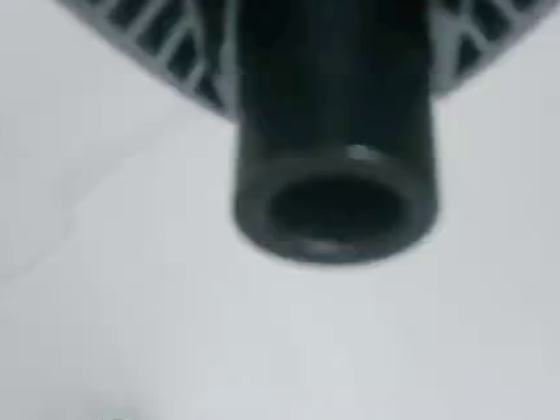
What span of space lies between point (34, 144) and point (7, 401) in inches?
4.47

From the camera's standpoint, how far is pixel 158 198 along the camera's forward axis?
0.258 m

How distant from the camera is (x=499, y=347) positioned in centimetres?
30.2

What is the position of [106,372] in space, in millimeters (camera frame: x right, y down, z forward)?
(-78, 73, 269)

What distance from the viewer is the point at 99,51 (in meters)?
0.241

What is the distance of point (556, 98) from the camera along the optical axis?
0.928 ft

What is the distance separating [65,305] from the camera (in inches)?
10.25

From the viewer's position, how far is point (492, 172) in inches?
11.20

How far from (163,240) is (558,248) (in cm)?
19.4

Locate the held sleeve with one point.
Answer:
(334,187)

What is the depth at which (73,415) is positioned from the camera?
0.884 ft

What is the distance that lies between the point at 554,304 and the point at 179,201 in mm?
195

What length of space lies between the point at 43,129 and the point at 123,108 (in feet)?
0.108

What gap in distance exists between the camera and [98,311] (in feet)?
0.864

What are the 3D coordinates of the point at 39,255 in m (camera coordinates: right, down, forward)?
(-0.102, 0.019, 0.254)
